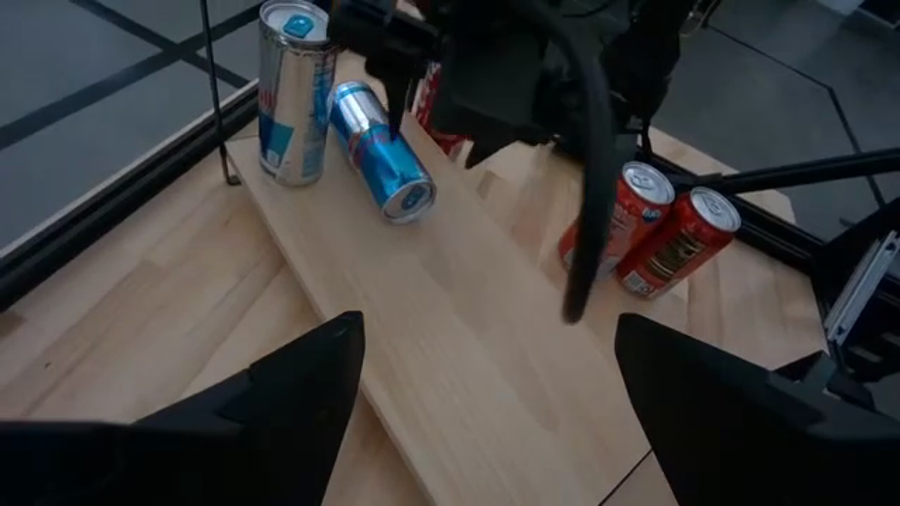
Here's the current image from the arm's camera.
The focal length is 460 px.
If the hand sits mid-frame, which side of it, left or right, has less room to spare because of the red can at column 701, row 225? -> right
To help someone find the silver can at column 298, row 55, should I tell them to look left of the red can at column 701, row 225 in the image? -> yes
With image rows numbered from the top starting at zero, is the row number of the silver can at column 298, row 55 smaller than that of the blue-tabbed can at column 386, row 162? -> yes
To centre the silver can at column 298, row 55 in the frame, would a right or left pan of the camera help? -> left
